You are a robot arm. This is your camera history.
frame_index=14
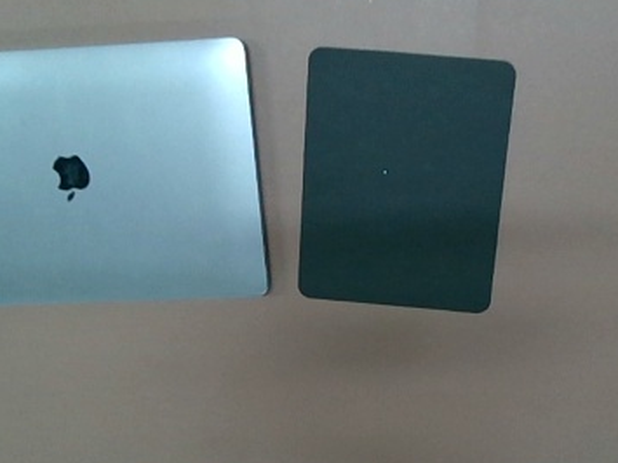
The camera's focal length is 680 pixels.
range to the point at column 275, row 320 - 58.9 centimetres.
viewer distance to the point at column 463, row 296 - 55.5 centimetres.
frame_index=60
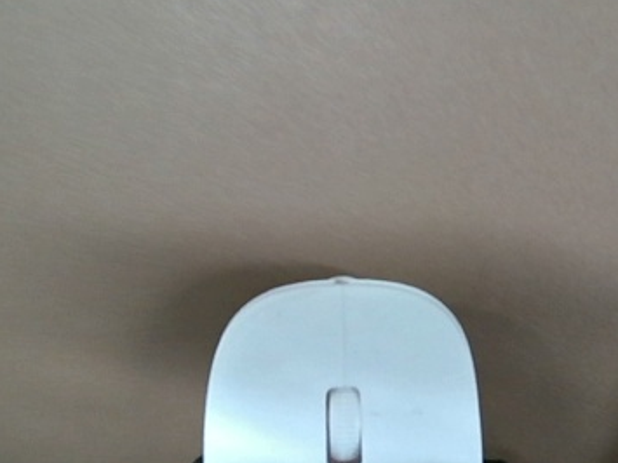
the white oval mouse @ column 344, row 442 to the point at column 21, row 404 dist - 8.1 centimetres.
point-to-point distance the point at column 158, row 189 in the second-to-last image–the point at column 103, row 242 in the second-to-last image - 6.9 centimetres.
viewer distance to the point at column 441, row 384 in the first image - 57.7 centimetres.
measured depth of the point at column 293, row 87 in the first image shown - 54.2 centimetres.
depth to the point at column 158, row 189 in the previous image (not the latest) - 56.7 centimetres.
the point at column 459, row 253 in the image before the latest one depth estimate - 54.7 centimetres.
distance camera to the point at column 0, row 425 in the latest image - 17.0 centimetres.
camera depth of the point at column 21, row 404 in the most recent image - 16.9 centimetres.
